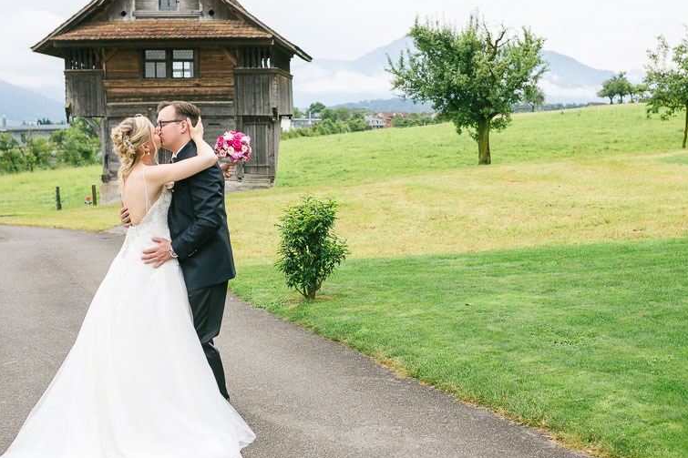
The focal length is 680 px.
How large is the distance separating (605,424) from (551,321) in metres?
3.80

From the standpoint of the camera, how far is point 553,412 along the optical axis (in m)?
6.20

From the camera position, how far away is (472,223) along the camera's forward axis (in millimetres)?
24223

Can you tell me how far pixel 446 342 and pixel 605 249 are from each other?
924 centimetres

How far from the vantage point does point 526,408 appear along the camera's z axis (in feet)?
20.8

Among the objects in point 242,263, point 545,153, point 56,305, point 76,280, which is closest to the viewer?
point 56,305

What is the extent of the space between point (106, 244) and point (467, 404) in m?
16.6

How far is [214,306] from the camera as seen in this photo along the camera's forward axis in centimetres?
609

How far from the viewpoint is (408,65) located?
41741 mm

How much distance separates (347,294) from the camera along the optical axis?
1239cm

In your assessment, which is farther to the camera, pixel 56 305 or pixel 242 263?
pixel 242 263

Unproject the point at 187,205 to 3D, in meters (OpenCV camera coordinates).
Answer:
(-1.35, -0.20, 5.87)

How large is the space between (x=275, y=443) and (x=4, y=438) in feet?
7.93

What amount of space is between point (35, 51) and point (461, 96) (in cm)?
2362

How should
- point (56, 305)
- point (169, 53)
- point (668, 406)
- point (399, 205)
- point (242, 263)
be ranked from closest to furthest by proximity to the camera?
1. point (668, 406)
2. point (56, 305)
3. point (242, 263)
4. point (399, 205)
5. point (169, 53)

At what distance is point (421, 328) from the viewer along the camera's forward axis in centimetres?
958

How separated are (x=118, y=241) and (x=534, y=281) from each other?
45.5 feet

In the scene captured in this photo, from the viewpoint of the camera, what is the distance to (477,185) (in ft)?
110

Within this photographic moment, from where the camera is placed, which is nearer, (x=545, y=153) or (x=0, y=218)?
(x=0, y=218)

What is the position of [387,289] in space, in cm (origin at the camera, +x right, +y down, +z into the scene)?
(83, 114, 1283)

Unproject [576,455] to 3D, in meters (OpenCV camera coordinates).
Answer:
(1.88, 1.83, 5.42)

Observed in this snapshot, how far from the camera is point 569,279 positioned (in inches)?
502

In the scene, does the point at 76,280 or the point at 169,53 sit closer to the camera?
the point at 76,280
